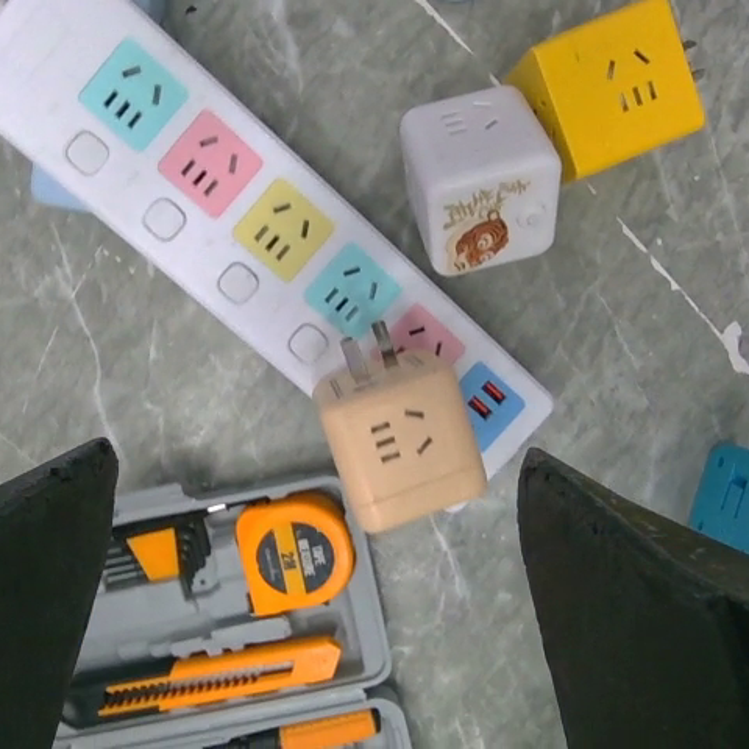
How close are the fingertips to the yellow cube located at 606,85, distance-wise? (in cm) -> 22.4 centimetres.
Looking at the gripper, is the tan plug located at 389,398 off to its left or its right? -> Right.
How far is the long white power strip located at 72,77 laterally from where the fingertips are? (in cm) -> 10.9 centimetres left.
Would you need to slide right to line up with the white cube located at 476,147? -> Yes.
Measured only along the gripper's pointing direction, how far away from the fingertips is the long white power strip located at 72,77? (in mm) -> 192 millimetres.
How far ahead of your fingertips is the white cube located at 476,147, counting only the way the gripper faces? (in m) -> 0.167 metres.
